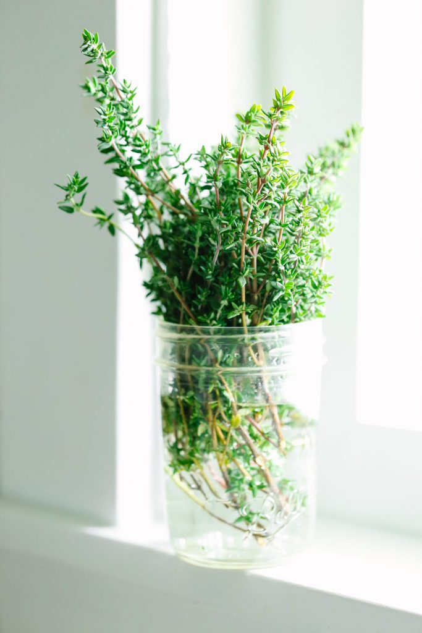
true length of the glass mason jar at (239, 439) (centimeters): 11.7
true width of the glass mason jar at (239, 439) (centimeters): 7.3
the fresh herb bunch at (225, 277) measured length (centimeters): 25.8
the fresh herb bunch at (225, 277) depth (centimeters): 54.0
